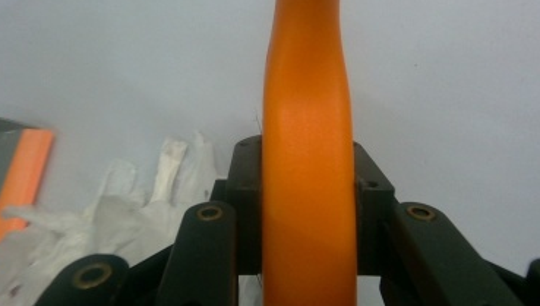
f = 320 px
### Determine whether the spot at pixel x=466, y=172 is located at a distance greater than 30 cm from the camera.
Nope

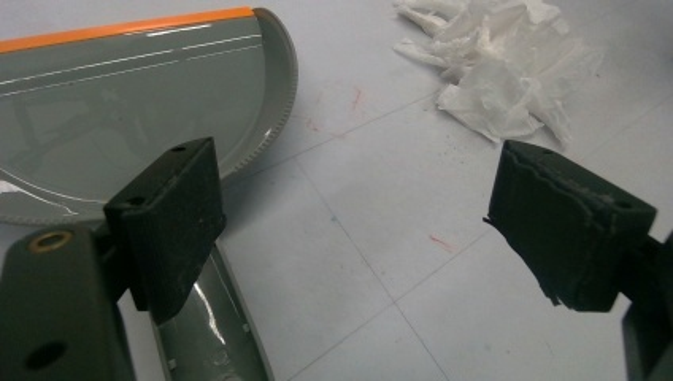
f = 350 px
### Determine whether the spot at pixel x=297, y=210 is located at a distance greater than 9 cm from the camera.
Yep

